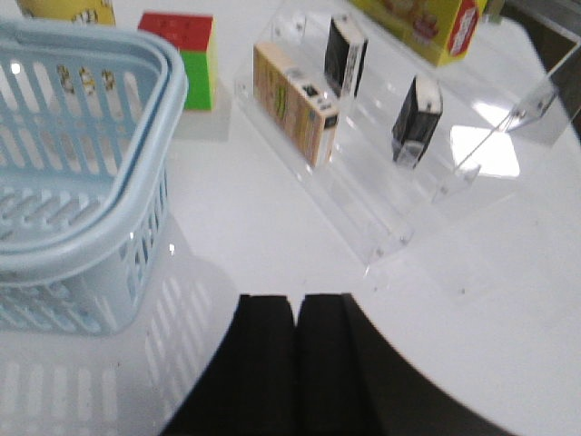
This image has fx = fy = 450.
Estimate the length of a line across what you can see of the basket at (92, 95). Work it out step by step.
Actual size ≈ 24.8 cm
Edge pixels: (93, 26), (93, 334)
Size in the image = 334 - 26 = 308 px
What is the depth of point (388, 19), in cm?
46.2
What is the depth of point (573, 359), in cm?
41.1
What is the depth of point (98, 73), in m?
0.38
